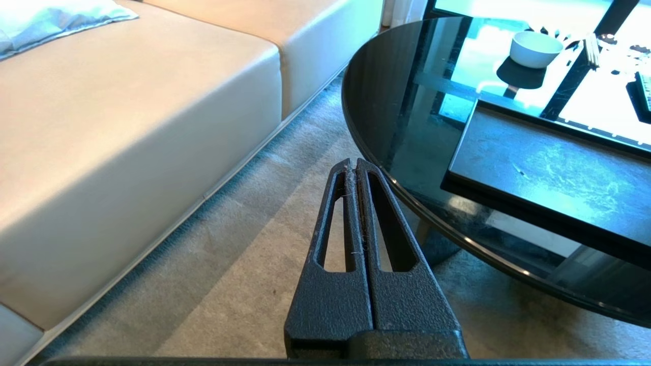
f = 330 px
[INFO] depth reading for the spot at (x=190, y=147) (mm): 751
[INFO] the spot at (x=51, y=317) ↔ the spot at (x=124, y=80) distance (mm): 489
[INFO] farther of the spot at (x=146, y=328) and the spot at (x=309, y=186): spot at (x=309, y=186)
